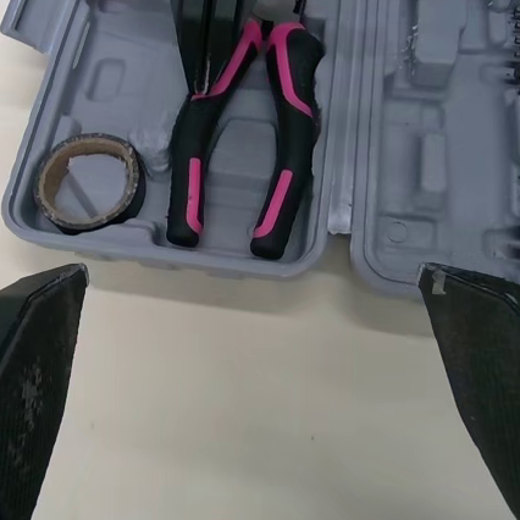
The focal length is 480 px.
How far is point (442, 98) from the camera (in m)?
0.190
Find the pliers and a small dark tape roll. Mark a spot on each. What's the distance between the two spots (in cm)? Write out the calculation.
Pliers: pixel (293, 49), depth ≈ 18.9 cm
Small dark tape roll: pixel (84, 145), depth ≈ 19.3 cm
Offset in the image plane ≈ 9.2 cm
Depth offset = 19.3 − 18.9 = 0.4 cm
Straight-line distance = √(offset in the image plane² + depth offset²) = √(9.2² + 0.4²) = 9.2 cm
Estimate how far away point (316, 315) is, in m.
0.175
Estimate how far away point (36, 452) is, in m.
0.070
